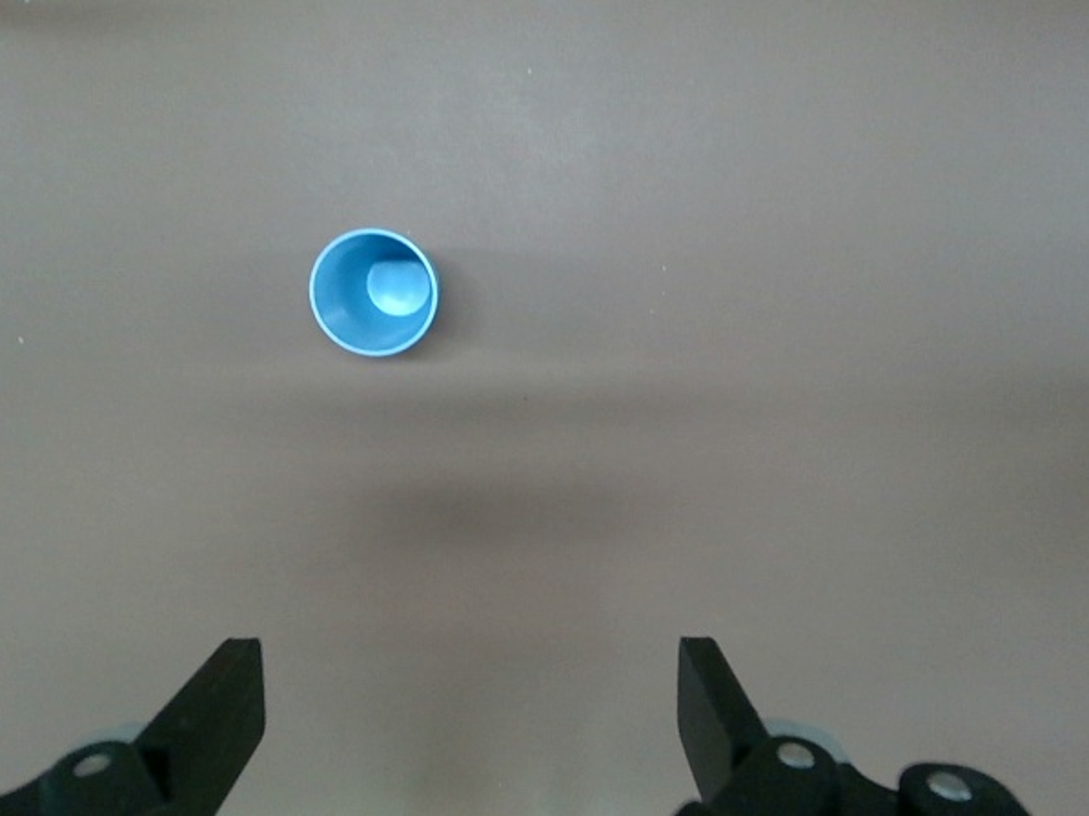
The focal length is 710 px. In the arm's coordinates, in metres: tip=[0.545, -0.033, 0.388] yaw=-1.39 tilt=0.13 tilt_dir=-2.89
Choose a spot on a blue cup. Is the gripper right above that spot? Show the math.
Blue cup: pixel (372, 283)
Where the gripper would land: (498, 357)
Error right in the picture ~ -0.094 m
Error up in the picture ~ 0.060 m
Picture right, in the arm's axes = (cos(yaw), sin(yaw)) = (cos(-1.39), sin(-1.39)) = (0.180, -0.984)
Picture up, in the arm's axes = (-sin(yaw), cos(yaw)) = (0.984, 0.180)
Move = error right * picture right + error up * picture up = -0.094 * (0.180, -0.984) + 0.060 * (0.984, 0.180) = (0.042, 0.103) m
Goal = tip + move = (0.545, -0.033) + (0.042, 0.103) = (0.587, 0.070) m
Distance to move = sqrt(0.042**2 + 0.103**2) = 0.111 m
Lined up (within 0.02 m)? 0.111 >= 0.02, so no
